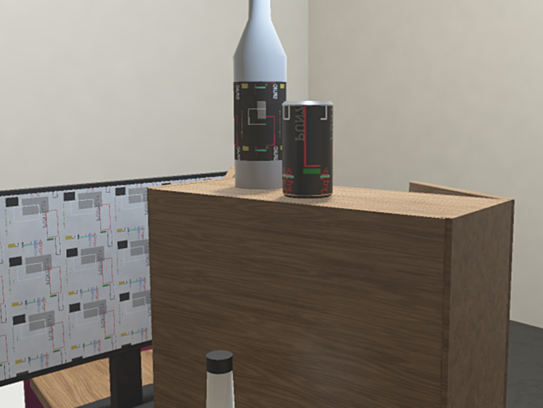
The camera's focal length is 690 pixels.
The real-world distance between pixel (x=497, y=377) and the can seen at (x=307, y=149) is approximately 0.37 m.
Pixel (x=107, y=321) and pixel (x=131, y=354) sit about 0.09 m from each other.
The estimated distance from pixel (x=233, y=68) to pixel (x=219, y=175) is 0.45 m.
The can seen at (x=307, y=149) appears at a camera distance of 0.86 m.
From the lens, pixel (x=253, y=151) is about 0.96 m away.
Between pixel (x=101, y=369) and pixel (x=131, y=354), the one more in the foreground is pixel (x=131, y=354).
